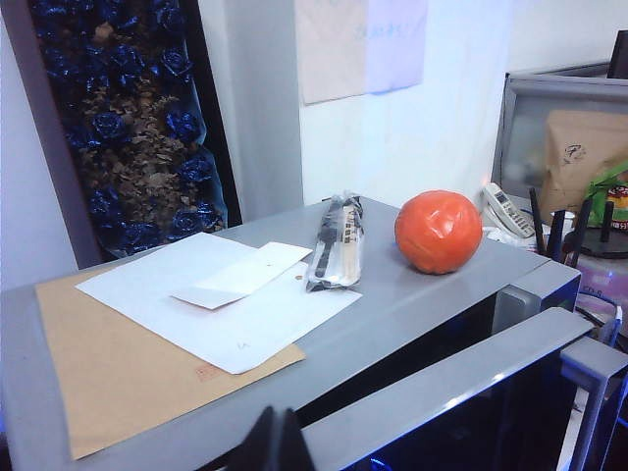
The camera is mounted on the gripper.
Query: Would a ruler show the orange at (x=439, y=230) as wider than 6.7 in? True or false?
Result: false
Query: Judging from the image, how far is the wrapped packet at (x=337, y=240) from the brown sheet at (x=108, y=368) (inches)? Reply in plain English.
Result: The 3D distance between the wrapped packet at (x=337, y=240) and the brown sheet at (x=108, y=368) comes to 9.4 in.
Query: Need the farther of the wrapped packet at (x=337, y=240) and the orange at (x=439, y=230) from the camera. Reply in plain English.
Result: From the camera's viewpoint, the farther of the wrapped packet at (x=337, y=240) and the orange at (x=439, y=230) is the wrapped packet.
